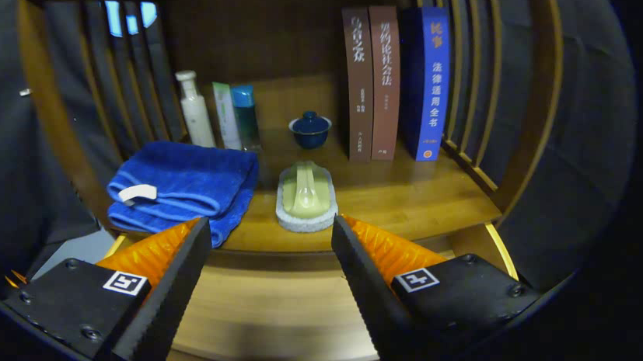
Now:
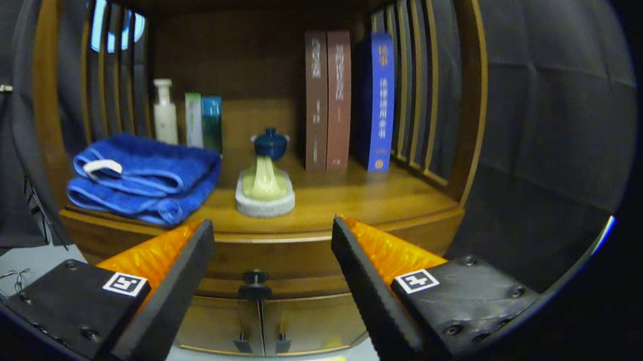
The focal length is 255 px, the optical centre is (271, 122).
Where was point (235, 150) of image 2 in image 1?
[274, 131]
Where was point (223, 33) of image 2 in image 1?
[245, 7]
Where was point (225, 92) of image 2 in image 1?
[255, 71]
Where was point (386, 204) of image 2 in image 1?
[429, 212]
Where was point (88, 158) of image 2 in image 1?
[122, 184]
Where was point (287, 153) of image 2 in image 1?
[329, 137]
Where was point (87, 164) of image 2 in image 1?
[122, 190]
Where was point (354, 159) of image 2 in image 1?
[401, 147]
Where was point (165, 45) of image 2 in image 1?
[182, 26]
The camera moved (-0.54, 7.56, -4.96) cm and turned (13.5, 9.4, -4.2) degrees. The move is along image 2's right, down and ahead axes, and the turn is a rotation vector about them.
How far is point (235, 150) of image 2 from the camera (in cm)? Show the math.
Match in image 1: (274, 131)
Lens distortion: small
Without the rotation = (274, 131) rotated by (-13.5, -9.4, 4.2) degrees = (228, 192)
Shift in y = 192 - 150 = 42 px
Pixels from centre = 192 - 122 = 70 px
Depth = (focal length * move down - pixels from centre * move ahead) / shift = (255 * 7.56 - 70 * (-4.96)) / 42 = (1927.8 - (-347.2)) / 42 = 2275 / 42 = 54.2 cm
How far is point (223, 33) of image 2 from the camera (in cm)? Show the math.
Match in image 1: (245, 7)
Lens distortion: too large to triangulate
Depth by eye: about 54.1 cm
